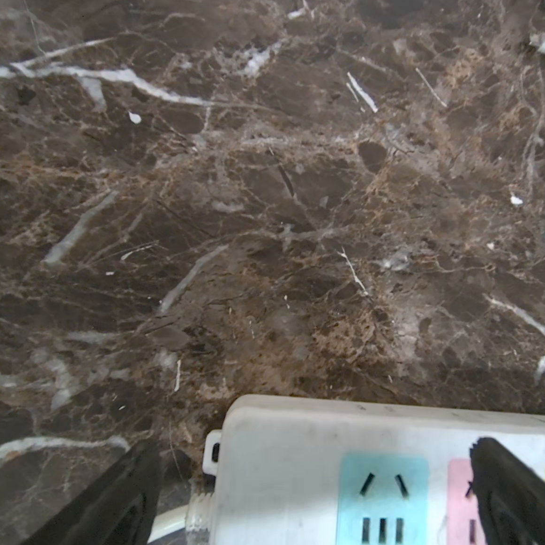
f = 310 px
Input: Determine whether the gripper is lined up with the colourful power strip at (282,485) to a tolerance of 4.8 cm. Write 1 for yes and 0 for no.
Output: 1
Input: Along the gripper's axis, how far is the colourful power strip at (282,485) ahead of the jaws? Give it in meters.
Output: 0.008
